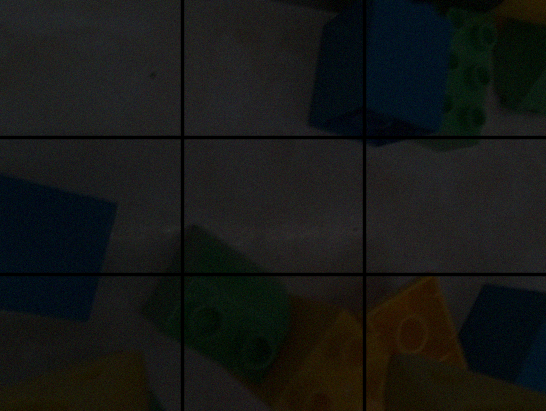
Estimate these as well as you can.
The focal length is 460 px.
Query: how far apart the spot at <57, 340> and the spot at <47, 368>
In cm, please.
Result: 0.8 cm
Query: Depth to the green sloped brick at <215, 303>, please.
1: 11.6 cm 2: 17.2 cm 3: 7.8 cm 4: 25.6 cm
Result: 1
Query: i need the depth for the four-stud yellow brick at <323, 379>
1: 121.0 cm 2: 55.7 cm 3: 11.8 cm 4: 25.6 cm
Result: 3
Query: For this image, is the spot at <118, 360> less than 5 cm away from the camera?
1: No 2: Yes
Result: 1
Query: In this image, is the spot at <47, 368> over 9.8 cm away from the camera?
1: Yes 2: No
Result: 1
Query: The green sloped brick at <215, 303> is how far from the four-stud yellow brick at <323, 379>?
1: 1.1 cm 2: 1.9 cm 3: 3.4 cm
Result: 3
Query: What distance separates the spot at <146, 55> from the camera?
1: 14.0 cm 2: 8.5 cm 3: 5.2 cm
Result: 1
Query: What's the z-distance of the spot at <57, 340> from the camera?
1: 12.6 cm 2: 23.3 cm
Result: 1
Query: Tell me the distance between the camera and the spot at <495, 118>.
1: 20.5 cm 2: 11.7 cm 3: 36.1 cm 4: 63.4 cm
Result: 1
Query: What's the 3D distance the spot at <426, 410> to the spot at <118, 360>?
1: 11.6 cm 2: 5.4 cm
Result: 2
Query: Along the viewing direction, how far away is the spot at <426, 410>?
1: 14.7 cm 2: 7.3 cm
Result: 2
